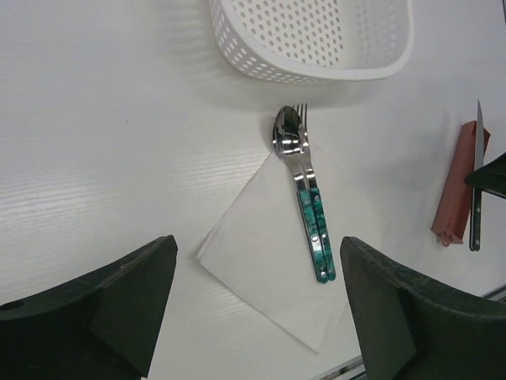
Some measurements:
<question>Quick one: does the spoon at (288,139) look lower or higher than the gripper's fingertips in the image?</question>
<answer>Higher.</answer>
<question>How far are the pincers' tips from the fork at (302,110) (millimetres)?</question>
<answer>291 mm.</answer>
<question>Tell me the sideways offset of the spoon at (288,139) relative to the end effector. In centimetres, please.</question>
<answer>2.6 cm to the right.</answer>
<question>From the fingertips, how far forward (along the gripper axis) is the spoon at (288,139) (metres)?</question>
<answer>0.211 m.</answer>
